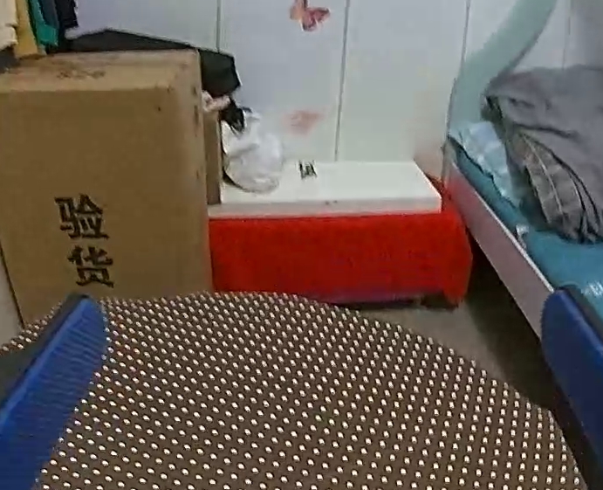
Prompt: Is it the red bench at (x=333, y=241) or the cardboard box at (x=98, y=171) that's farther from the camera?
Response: red bench

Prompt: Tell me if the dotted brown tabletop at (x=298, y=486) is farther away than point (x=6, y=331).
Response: No.

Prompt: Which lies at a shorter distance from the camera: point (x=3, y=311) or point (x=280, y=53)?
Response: point (x=3, y=311)

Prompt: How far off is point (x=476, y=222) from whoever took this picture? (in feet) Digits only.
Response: 5

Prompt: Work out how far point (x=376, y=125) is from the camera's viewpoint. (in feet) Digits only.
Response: 6

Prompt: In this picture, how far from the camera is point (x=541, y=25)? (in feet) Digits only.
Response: 5

